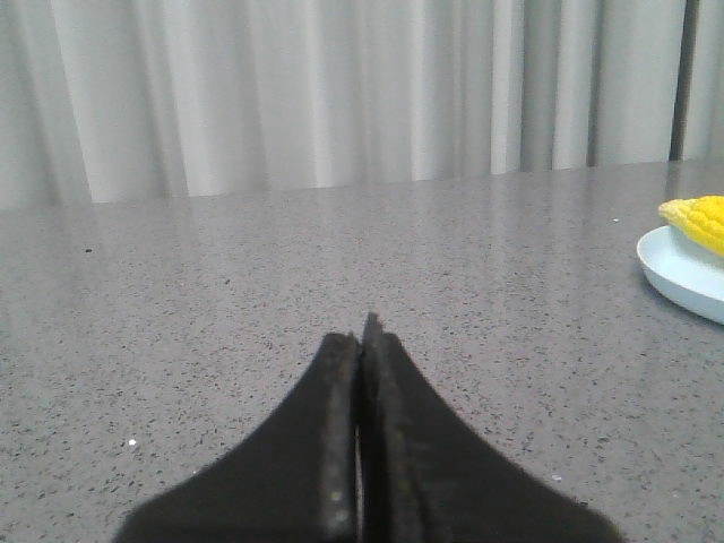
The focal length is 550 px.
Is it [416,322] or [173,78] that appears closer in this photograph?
[416,322]

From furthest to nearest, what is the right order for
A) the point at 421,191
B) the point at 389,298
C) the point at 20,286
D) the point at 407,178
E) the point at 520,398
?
1. the point at 407,178
2. the point at 421,191
3. the point at 20,286
4. the point at 389,298
5. the point at 520,398

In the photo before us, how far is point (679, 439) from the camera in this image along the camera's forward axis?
0.242 m

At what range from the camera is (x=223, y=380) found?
31.1 centimetres

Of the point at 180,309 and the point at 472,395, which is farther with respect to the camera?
the point at 180,309

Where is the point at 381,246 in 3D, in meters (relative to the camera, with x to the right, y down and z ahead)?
(0.017, 0.000, 0.508)

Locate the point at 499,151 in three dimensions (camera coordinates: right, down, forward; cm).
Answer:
(18.6, -13.0, 75.6)

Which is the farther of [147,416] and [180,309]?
[180,309]

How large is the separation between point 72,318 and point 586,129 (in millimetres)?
660

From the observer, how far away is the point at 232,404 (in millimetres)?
289

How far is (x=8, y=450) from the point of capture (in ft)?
0.873

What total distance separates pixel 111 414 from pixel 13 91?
603 millimetres

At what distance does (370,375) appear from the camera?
103 millimetres

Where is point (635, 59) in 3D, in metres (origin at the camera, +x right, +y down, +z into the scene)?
(0.358, -0.246, 0.735)

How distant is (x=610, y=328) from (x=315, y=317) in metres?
0.186

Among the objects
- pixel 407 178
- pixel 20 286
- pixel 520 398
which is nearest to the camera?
pixel 520 398

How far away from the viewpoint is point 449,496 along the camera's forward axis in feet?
0.210

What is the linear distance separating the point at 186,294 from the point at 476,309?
0.221 m

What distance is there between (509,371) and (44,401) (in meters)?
0.253

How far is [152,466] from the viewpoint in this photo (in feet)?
0.816

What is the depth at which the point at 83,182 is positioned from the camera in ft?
2.432

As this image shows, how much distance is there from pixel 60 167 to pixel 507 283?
0.631 meters

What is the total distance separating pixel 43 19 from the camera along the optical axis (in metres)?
0.678
